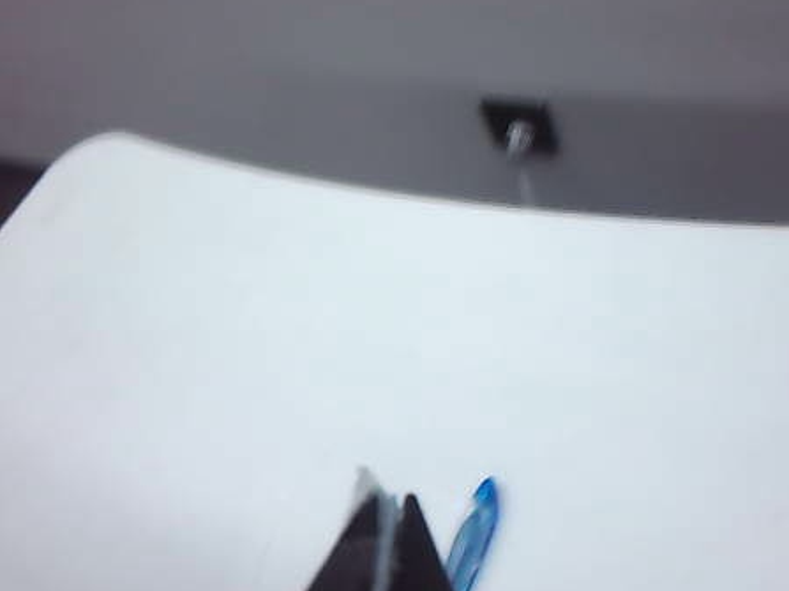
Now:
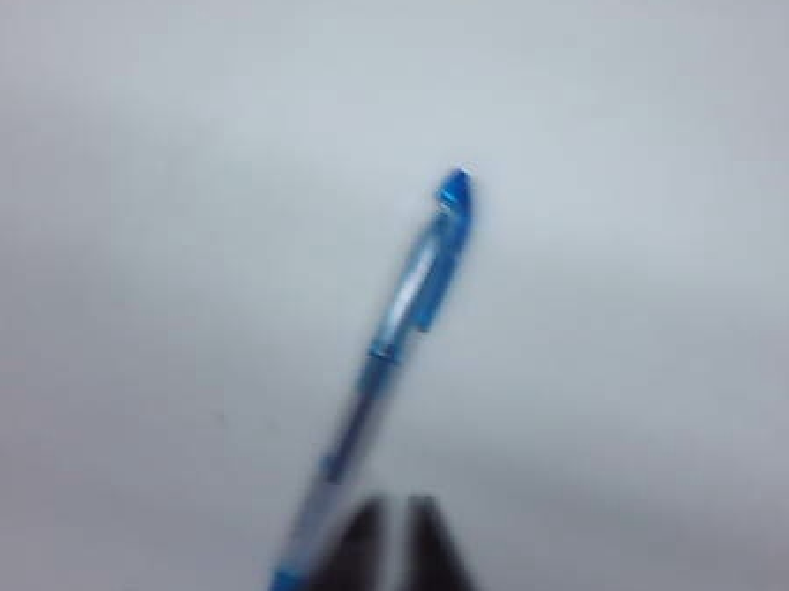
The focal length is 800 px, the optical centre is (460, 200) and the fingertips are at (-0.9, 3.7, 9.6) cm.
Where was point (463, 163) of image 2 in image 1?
[492, 473]
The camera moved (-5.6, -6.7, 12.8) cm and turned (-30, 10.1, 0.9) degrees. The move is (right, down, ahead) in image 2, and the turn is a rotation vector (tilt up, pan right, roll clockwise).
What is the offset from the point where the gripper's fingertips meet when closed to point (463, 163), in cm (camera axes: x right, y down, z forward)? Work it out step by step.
Match in image 1: (492, 473)
Lens distortion: small
Corrected for the turn = (492, 473) rotated by (30, -10.1, -0.9) degrees = (349, 42)
Shift in y = 42 - 163 = -121 px
Pixels from centre = 42 - 200 = -158 px
Depth = (focal length * move down - pixels from centre * move ahead) / shift = (800 * (-6.7) - (-158) * 12.8) / (-121) = (-5360 - (-2022.4)) / (-121) = -3337.6 / (-121) = 27.6 cm
Right of the camera = (x - centre x) * depth / focal length = (463 - 460) * 27.6 / 800 = 0.1 cm
Down from the camera = (y - centre y) * depth / focal length = (163 - 200) * 27.6 / 800 = -1.3 cm
From the fingertips = (right, down, depth) - fingertips = (0.1, -1.3, 27.6) - (-0.9, 3.7, 9.6) = (1.0, -5.0, 18.0) cm
Between the fingers? no
